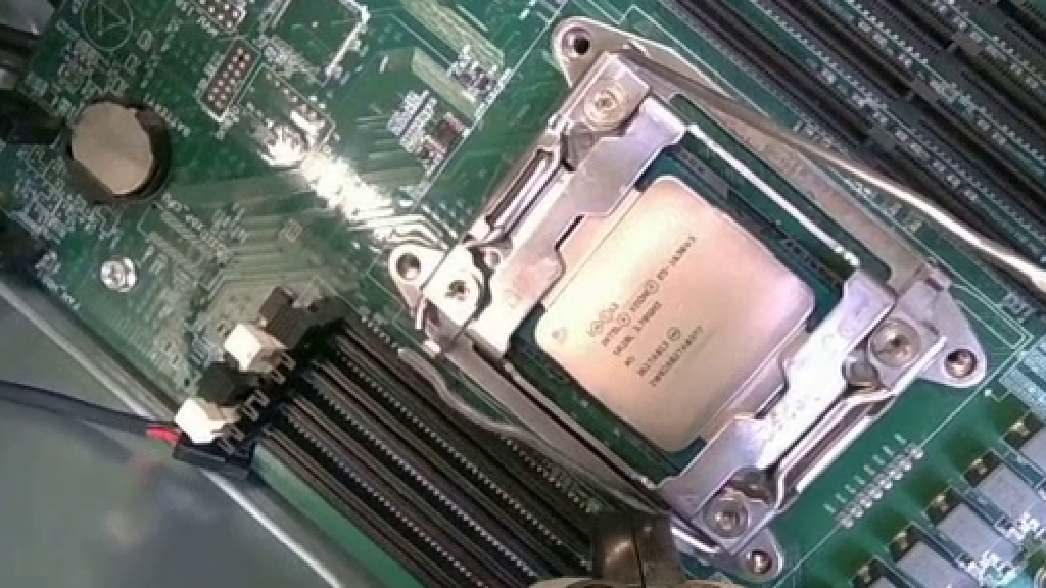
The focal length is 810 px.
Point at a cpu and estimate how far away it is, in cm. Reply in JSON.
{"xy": [677, 311], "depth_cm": 15.2}
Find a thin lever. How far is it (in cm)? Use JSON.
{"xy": [955, 229], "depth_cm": 14.4}
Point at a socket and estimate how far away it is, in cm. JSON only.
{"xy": [530, 203], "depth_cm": 15.5}
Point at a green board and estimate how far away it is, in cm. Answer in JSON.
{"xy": [325, 9], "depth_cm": 16.2}
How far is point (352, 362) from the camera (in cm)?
17.2
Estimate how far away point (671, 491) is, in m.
0.16
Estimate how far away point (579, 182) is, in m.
0.15
